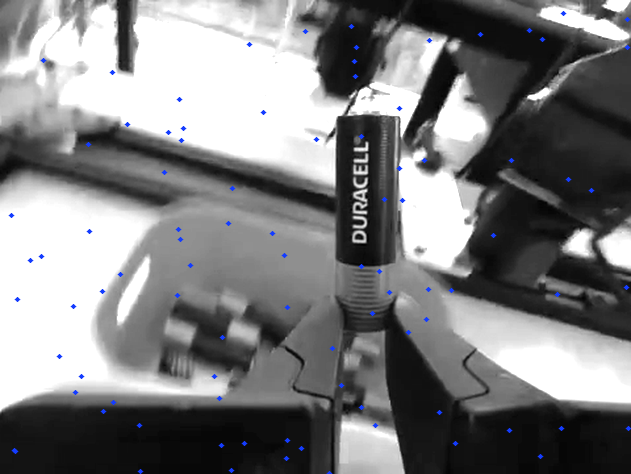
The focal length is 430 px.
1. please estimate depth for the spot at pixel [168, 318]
223 millimeters.
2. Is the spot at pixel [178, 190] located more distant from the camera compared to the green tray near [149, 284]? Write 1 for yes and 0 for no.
1
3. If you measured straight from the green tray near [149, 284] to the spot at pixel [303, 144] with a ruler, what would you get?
257 millimeters.
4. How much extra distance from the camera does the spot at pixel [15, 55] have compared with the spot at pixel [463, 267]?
1554 millimeters.
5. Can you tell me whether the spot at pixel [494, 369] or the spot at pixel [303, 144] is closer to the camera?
The spot at pixel [494, 369].
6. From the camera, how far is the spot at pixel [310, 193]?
347 millimeters.
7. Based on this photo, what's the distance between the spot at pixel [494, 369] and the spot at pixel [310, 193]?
286 millimeters.
